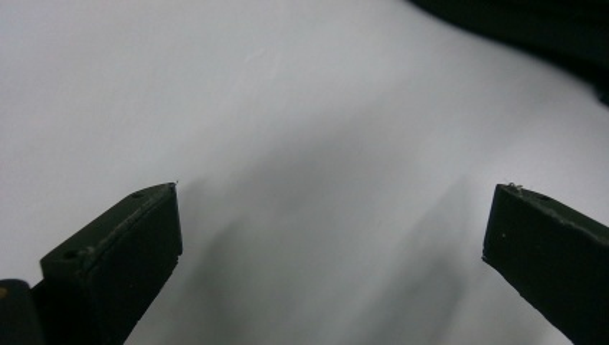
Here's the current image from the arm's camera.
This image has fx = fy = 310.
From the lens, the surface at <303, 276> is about 4.3in away.
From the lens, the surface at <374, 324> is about 4.0in away.
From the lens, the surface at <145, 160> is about 4.9in away.
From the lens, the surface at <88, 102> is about 5.3in away.
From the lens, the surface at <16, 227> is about 4.5in away.
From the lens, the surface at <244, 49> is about 5.7in away.
